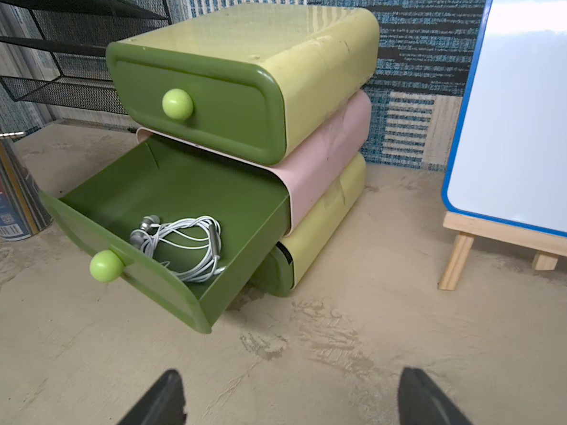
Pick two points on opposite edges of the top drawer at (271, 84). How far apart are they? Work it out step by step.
Physical span ≈ 24.0 cm
Endpoints: (112, 79), (359, 87)
Apparent span = sqrt((359 - 112)^2 + (87 - 79)^2) = 247 px
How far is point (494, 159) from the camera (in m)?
0.30
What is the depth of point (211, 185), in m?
0.37
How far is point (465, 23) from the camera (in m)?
0.45
